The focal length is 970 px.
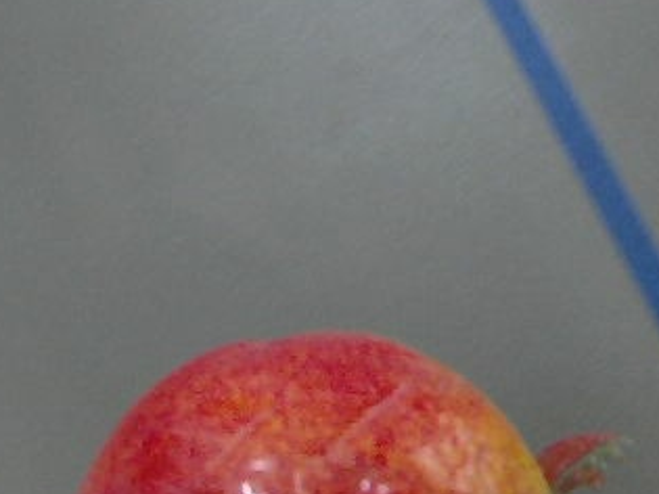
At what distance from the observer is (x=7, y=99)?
1.063ft

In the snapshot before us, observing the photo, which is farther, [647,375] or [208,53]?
[208,53]

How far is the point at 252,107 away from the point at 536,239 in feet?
0.32

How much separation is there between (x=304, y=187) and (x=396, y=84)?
0.04 metres

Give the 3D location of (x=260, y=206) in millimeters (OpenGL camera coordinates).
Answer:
(-22, 13, -305)

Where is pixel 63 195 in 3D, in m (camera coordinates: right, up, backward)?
(-0.088, 0.017, -0.314)

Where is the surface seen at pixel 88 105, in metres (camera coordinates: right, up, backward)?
(-0.082, 0.048, -0.320)

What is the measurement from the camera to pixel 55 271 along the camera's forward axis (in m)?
0.31

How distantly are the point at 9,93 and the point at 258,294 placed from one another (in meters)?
0.12

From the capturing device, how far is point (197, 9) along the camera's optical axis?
0.32m

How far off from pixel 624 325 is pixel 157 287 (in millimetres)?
139

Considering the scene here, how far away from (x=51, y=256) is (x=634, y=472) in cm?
18.5

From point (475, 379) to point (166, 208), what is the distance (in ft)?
0.36

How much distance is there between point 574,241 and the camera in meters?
0.29

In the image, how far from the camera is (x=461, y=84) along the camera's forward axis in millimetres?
306

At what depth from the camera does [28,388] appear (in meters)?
0.30

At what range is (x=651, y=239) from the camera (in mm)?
290

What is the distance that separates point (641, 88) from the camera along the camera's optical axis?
29.9 cm

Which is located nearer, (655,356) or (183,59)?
(655,356)

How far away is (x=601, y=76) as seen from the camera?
301 millimetres
